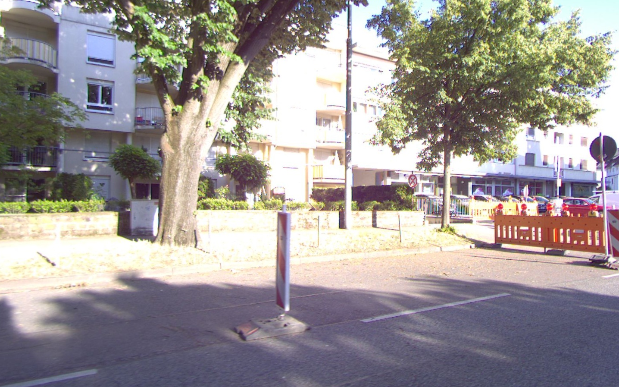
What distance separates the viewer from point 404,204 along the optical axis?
20032 millimetres

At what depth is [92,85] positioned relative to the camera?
86.8 ft

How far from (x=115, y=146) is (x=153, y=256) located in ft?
50.2

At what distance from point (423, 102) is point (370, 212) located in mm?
5120

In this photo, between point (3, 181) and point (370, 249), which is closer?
point (370, 249)

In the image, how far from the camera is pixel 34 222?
11.5 meters

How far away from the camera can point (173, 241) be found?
10.2 m

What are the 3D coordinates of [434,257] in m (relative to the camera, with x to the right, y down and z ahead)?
(3.24, 1.58, 10.91)

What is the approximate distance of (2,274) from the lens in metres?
7.63

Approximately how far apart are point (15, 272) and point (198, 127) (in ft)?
15.2

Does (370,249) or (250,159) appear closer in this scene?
(370,249)

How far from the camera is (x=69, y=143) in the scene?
958 inches

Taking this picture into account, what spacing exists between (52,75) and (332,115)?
19.1 meters

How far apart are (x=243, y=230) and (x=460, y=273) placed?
7940mm

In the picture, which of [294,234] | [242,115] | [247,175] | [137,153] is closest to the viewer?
[294,234]

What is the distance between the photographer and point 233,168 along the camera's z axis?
25.8 meters

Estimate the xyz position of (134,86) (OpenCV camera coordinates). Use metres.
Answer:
(-10.77, -6.35, 26.23)

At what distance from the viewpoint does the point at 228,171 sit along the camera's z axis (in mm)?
26604

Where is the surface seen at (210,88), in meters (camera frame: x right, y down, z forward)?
(-2.39, -2.44, 10.28)

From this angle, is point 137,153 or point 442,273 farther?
point 137,153

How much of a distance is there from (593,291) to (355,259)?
5.16 m

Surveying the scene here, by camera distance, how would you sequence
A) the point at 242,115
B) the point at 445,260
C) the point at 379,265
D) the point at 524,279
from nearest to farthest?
the point at 524,279 → the point at 379,265 → the point at 445,260 → the point at 242,115

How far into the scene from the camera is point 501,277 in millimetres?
7963
